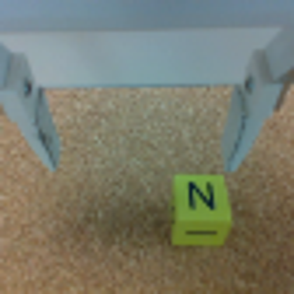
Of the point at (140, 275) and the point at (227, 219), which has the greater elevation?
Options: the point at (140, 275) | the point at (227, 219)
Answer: the point at (227, 219)
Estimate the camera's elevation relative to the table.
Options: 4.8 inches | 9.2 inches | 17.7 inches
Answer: 9.2 inches
